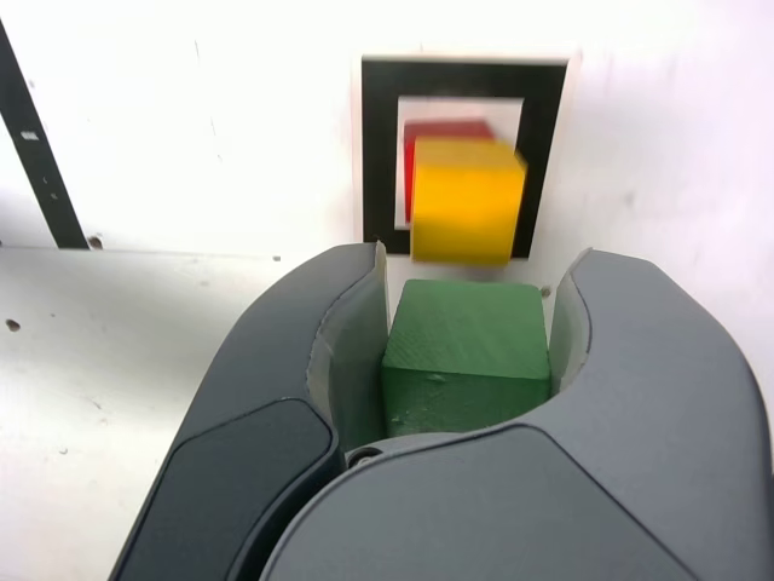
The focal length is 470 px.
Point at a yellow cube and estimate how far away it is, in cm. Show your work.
Location: (468, 180)
Edges: (414, 198), (520, 204)
Size in pixels = sqrt((520 - 414)**2 + (204 - 198)**2) = 106 px
Physical size ~ 4.0 cm
Distance from the camera = focal length * physical size / size in pixels = 470 * 4.0 / 106 = 17.7 cm
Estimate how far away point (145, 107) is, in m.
0.241
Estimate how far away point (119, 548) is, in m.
0.477
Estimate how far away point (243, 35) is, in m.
0.221
